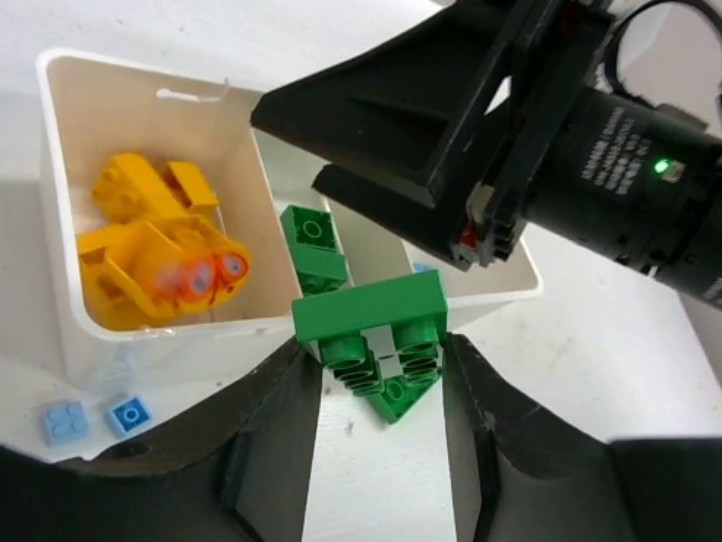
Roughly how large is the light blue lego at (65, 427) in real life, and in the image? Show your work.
True span ≈ 1.8 cm
Edge pixels: (60, 403), (69, 442)
Span in the image = sqrt((69 - 60)^2 + (442 - 403)^2) = 40 px
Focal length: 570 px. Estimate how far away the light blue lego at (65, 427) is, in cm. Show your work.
Distance = focal length * true span / span in the image = 570 * 1.8 / 40 = 25.6 cm
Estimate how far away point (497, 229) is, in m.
0.208
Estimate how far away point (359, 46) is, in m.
0.561
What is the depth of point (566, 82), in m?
0.192
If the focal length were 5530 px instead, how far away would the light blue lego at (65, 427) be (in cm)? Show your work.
Distance = focal length * true span / span in the image = 5530 * 1.8 / 40 = 248.8 cm
